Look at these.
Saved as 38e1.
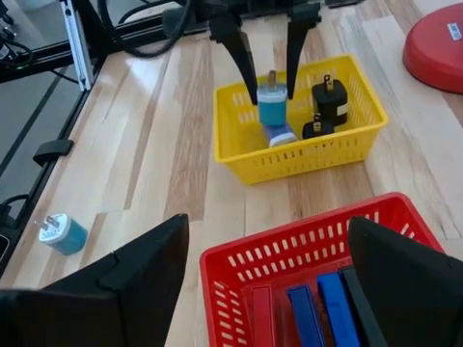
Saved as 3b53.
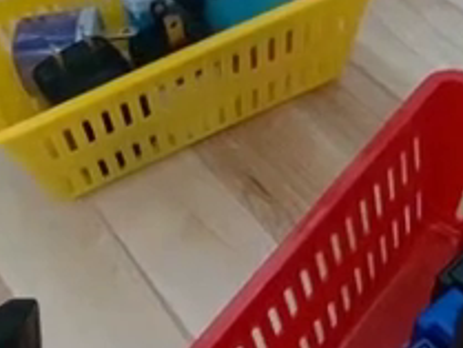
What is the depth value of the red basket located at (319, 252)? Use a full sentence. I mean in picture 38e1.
Looking through the camera, the red basket located at (319, 252) is about 24.5 centimetres away.

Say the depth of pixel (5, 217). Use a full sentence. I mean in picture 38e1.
The camera sees pixel (5, 217) at a depth of 37.3 centimetres.

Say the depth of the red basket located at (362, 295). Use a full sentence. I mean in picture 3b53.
From the look of it, the red basket located at (362, 295) is 22.8 centimetres from the camera.

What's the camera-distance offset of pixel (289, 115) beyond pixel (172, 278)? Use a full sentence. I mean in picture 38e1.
Pixel (289, 115) sits deeper in the scene than pixel (172, 278), by 27.4 centimetres.

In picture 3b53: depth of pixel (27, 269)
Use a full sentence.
Pixel (27, 269) is at a depth of 26.0 centimetres.

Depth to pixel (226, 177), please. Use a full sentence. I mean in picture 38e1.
Pixel (226, 177) sits 34.5 centimetres from the camera.

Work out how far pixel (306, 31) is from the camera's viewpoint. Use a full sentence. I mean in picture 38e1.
From the lens, pixel (306, 31) is about 27.4 centimetres away.

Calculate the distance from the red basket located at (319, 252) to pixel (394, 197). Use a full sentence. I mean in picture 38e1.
From the red basket located at (319, 252) to pixel (394, 197) it is 7.1 centimetres.

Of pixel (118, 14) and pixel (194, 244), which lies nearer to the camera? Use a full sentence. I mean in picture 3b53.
Checking pixel (118, 14) against pixel (194, 244), the one with less depth is pixel (194, 244).

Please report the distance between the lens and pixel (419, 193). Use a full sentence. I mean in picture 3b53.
The depth of pixel (419, 193) is 23.5 centimetres.

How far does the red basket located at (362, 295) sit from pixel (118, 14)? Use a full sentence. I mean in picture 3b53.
From pixel (118, 14) to the red basket located at (362, 295) it is 17.0 centimetres.

